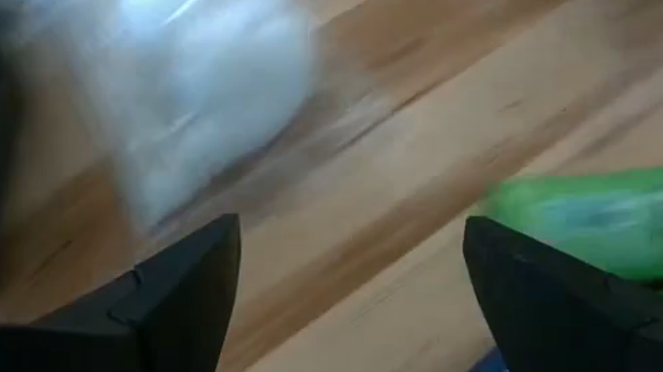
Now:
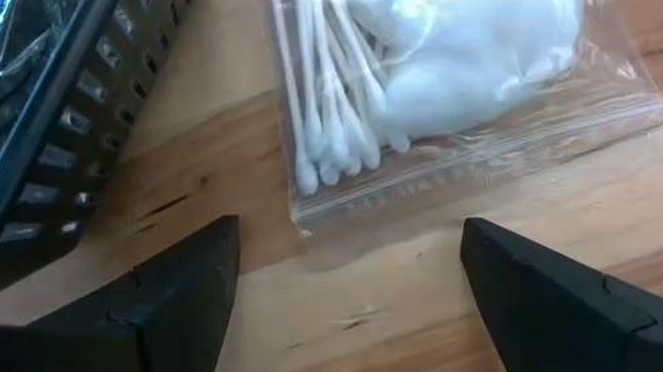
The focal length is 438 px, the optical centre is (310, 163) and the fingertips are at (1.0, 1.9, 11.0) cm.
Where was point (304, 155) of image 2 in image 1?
[140, 202]
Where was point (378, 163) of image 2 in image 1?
[191, 198]
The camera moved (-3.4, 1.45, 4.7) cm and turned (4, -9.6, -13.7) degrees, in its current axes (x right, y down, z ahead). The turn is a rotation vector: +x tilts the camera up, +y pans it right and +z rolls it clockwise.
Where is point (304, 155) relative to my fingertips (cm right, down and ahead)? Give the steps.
Same point in image 1: (140, 202)
Lens distortion: small
Without the rotation = (140, 202) rotated by (-4, 9.6, 13.7) degrees = (211, 199)
Shift in x = 211 - 304 = -93 px
Pixels from centre = 211 - 310 = -99 px
Depth = (focal length * move right - pixels from centre * move ahead) / shift = (438 * (-3.4) - (-99) * 4.7) / (-93) = (-1489.2 - (-465.3)) / (-93) = -1023.9 / (-93) = 11.0 cm
Right of the camera = (x - centre x) * depth / focal length = (304 - 310) * 11.0 / 438 = -0.2 cm
Down from the camera = (y - centre y) * depth / focal length = (155 - 163) * 11.0 / 438 = -0.2 cm
From the fingertips = (right, down, depth) - fingertips = (-0.2, -0.2, 11.0) - (1.0, 1.9, 11.0) = (-1.2, -2.1, 0.0) cm
Would the fingertips close on that exact spot? no
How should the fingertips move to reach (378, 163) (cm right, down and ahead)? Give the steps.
Same point in image 1: (191, 198)
Lens distortion: small
Without the rotation = (191, 198) rotated by (-4, 9.6, 13.7) degrees = (258, 207)
Shift in x = 258 - 378 = -120 px
Pixels from centre = 258 - 310 = -52 px
Depth = (focal length * move right - pixels from centre * move ahead) / shift = (438 * (-3.4) - (-52) * 4.7) / (-120) = (-1489.2 - (-244.4)) / (-120) = -1244.8 / (-120) = 10.4 cm
Right of the camera = (x - centre x) * depth / focal length = (378 - 310) * 10.4 / 438 = 1.6 cm
Down from the camera = (y - centre y) * depth / focal length = (163 - 163) * 10.4 / 438 = 0.0 cm
From the fingertips = (right, down, depth) - fingertips = (1.6, 0.0, 10.4) - (1.0, 1.9, 11.0) = (0.6, -1.9, -0.6) cm
Would the fingertips close on that exact spot? no
